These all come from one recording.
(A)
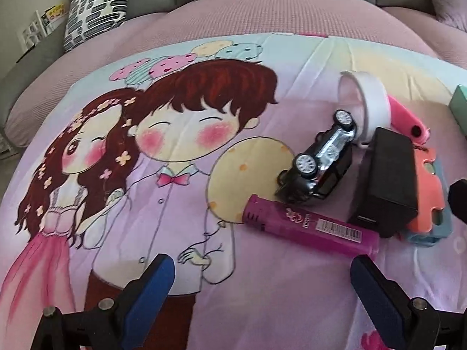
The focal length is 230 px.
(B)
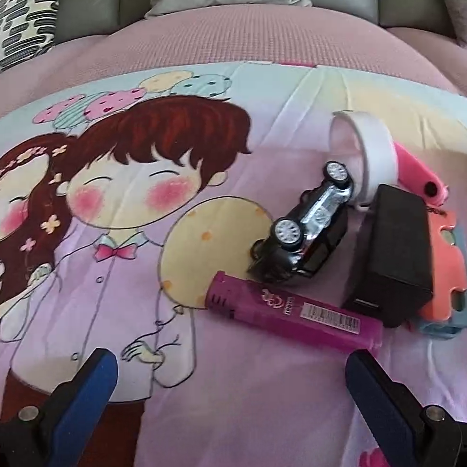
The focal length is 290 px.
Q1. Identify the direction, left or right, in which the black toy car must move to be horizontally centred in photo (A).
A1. Left.

